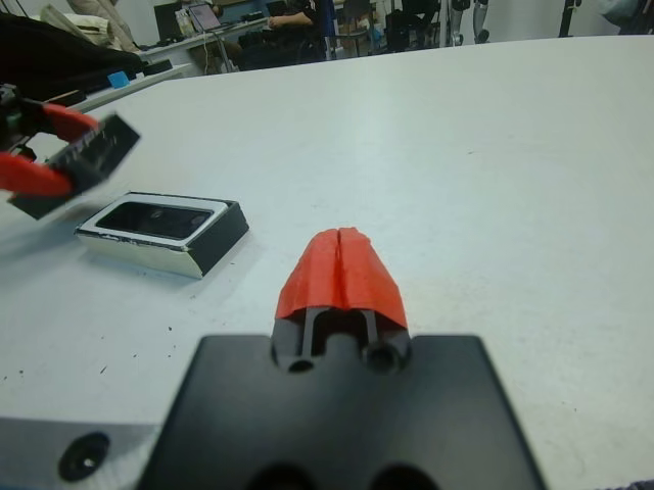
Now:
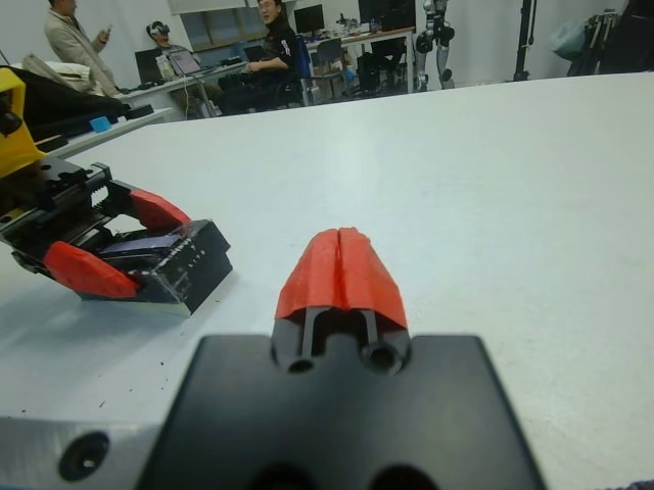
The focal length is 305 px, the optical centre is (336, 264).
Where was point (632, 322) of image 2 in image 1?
out of view
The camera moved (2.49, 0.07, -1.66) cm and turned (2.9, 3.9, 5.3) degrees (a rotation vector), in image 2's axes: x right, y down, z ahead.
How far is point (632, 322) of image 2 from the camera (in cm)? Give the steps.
Same point in image 1: out of view, so can't triangulate
Estimated depth ≈ 12.9 cm
